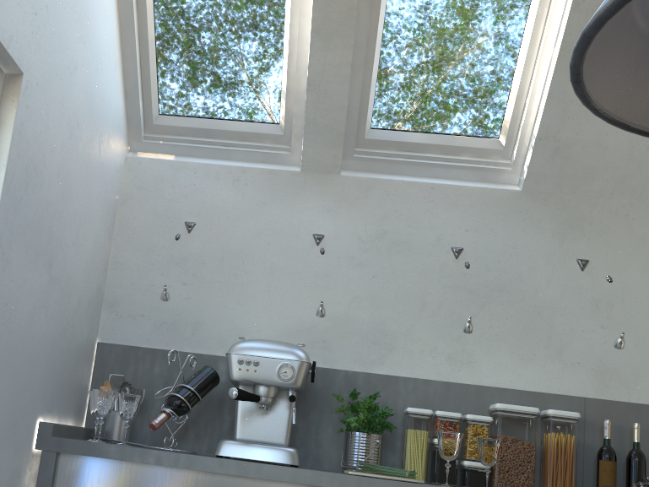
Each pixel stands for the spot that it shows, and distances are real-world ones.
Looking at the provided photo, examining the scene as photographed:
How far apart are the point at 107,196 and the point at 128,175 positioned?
0.24 metres

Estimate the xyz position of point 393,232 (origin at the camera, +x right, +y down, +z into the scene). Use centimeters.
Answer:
(30, -4, 334)

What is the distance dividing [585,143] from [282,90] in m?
1.31

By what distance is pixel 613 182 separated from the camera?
133 inches

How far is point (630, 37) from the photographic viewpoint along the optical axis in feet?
2.94

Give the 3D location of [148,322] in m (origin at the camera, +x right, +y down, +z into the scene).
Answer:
(-0.78, 0.35, 3.19)

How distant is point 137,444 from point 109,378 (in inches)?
13.2

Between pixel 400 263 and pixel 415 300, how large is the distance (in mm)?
173

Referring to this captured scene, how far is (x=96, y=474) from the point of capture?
8.14 ft

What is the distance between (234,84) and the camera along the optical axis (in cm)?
340

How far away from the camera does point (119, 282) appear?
10.6 feet

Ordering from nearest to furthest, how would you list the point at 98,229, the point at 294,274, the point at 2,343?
the point at 2,343 → the point at 98,229 → the point at 294,274

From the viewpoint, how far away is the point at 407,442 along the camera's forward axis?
9.66 ft

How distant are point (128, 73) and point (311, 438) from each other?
1785 mm

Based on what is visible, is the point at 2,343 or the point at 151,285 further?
the point at 151,285

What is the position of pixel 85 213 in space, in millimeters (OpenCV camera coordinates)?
(-950, -121, 2890)

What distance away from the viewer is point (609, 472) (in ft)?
9.75

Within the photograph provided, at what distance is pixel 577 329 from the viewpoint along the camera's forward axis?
10.6ft

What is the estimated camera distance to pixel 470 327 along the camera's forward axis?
2.91 m

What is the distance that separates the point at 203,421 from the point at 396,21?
1.88m

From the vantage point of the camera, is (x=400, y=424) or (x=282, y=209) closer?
(x=400, y=424)

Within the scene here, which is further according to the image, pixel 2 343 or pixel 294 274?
pixel 294 274

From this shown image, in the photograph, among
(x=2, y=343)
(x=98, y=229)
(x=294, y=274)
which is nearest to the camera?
(x=2, y=343)
